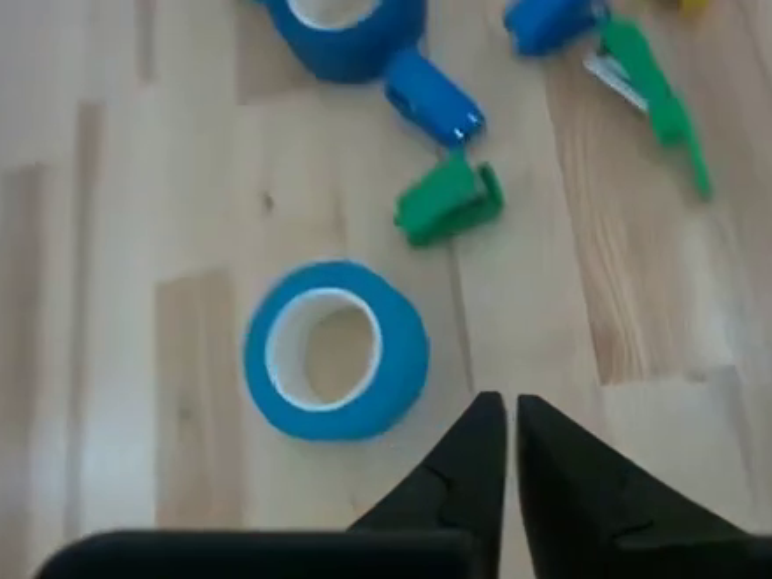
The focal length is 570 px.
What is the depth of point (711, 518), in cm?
6.3
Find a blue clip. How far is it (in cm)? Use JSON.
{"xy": [427, 97], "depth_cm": 21.1}
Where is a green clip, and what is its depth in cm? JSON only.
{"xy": [453, 200], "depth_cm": 20.0}
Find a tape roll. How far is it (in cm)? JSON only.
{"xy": [334, 286], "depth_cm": 20.0}
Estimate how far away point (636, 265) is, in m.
0.203
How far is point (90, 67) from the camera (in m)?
0.284
